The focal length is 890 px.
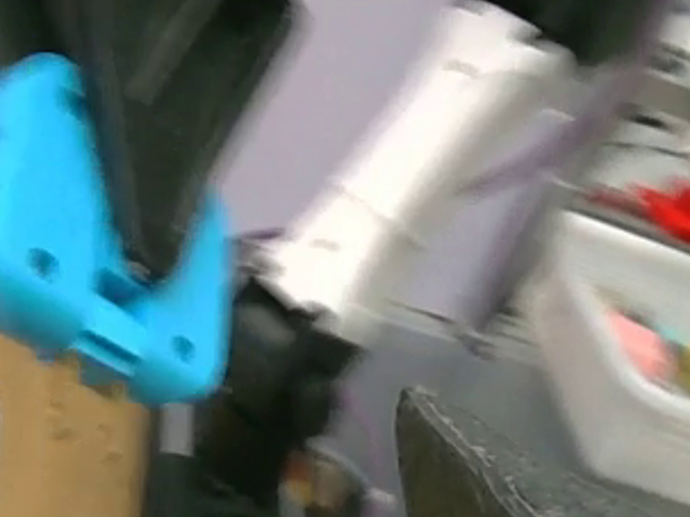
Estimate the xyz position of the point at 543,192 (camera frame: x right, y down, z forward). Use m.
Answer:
(0.171, -0.057, 0.817)

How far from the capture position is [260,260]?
1.689ft

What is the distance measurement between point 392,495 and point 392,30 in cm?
37.9

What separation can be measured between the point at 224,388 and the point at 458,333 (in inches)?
16.03

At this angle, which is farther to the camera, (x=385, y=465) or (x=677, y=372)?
(x=677, y=372)

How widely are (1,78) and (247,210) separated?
65.4 cm

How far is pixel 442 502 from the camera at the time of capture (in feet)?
0.398

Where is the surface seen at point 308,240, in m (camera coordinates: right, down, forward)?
(-0.022, -0.010, 0.504)

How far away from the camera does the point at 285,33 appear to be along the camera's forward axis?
206 mm

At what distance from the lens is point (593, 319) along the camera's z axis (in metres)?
0.771

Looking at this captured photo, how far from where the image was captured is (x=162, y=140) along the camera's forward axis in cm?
17.8

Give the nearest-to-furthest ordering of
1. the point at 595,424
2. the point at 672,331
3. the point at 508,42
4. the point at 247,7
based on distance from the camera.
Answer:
the point at 247,7
the point at 508,42
the point at 595,424
the point at 672,331

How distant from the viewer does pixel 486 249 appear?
853mm

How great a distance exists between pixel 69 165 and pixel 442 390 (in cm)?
66.0

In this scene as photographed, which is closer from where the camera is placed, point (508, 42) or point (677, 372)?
point (508, 42)

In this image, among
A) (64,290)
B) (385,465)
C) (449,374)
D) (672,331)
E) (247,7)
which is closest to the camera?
(64,290)

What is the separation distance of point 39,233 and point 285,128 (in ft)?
2.141

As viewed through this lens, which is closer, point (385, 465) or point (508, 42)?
point (508, 42)

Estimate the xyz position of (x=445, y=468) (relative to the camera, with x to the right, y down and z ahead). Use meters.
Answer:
(0.013, 0.028, 0.120)

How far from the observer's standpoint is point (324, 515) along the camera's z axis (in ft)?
1.880

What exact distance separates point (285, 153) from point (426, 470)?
2.270ft

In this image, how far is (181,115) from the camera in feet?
0.609

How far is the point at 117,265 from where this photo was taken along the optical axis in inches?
6.55
